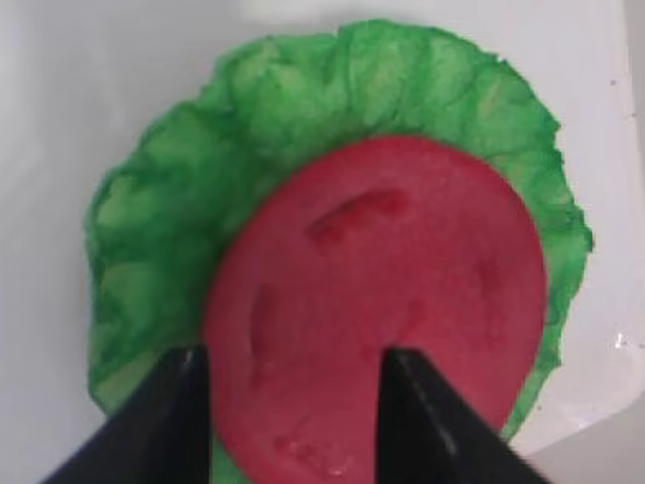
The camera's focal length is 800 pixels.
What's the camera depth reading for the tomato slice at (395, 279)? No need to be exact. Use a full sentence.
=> The camera sees the tomato slice at (395, 279) at a depth of 0.17 m.
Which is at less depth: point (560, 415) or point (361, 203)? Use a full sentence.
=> Comparing how far point (560, 415) and point (361, 203) are from the camera, the nearer is point (361, 203).
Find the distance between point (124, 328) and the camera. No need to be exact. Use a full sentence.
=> The range from the camera to point (124, 328) is 0.16 m.
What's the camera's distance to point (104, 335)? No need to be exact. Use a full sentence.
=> The range from the camera to point (104, 335) is 0.16 m.
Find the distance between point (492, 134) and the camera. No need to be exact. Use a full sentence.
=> The scene depth at point (492, 134) is 0.18 m.
